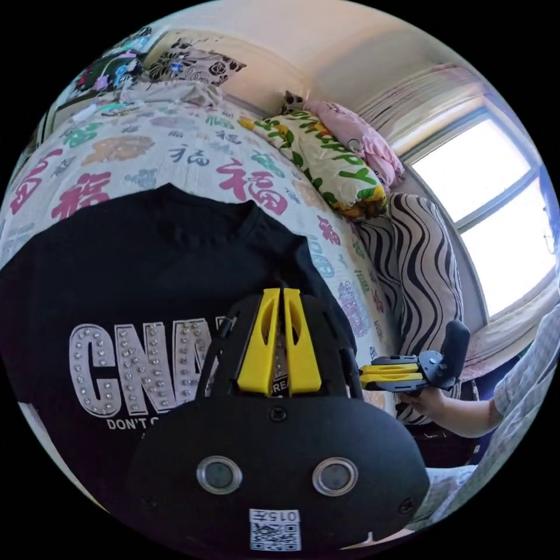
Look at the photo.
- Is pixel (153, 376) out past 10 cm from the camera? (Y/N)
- Y
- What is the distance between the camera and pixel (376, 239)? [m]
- ~0.827 m
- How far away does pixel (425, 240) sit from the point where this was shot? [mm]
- ~546 mm
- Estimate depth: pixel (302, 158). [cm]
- ~74.6 cm
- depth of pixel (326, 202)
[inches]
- ~30.3 in
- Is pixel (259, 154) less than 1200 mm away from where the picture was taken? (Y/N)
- Y
